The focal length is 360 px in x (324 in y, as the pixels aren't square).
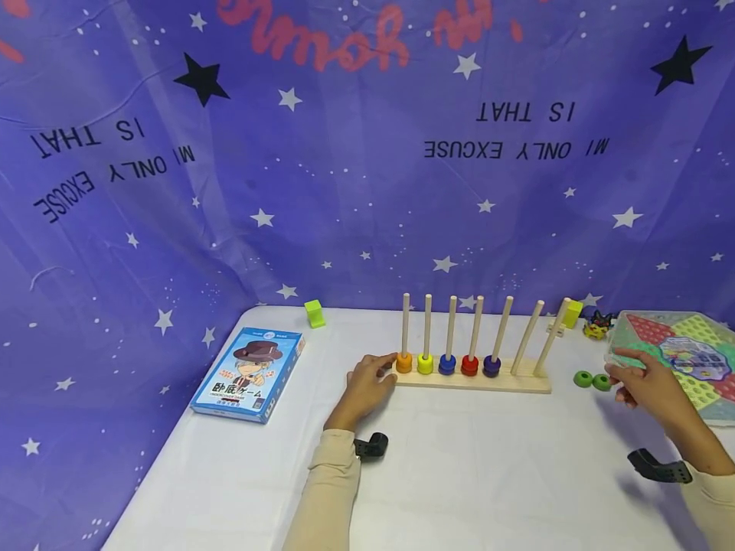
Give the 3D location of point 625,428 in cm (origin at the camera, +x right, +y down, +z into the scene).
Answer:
(39.9, 26.4, 53.7)

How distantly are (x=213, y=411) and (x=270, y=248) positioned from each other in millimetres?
330

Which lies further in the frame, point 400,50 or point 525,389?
point 525,389

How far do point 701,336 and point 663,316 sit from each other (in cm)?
7.0

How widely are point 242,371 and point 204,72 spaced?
1.697ft

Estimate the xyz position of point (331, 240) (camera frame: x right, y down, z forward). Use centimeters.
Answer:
(-6.6, -7.2, 67.0)

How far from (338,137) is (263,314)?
45.7 centimetres

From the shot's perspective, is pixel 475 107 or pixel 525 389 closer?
pixel 475 107

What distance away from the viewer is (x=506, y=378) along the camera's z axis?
620mm

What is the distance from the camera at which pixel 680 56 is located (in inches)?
17.14

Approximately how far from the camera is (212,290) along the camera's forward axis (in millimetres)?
719

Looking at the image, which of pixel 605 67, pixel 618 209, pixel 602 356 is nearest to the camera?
pixel 605 67

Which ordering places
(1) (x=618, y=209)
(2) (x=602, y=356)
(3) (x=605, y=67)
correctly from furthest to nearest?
(2) (x=602, y=356), (1) (x=618, y=209), (3) (x=605, y=67)

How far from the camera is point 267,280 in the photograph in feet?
2.516

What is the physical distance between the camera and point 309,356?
0.713m

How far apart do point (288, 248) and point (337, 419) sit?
0.358 m

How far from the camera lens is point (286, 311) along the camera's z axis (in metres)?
0.795

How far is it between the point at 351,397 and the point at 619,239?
1.818ft

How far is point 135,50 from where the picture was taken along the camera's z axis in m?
0.475

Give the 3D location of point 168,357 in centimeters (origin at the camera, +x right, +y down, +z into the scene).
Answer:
(-32.7, 15.1, 61.0)

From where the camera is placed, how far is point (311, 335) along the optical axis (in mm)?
764

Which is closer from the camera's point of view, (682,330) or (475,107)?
(475,107)

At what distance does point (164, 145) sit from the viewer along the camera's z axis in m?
0.535
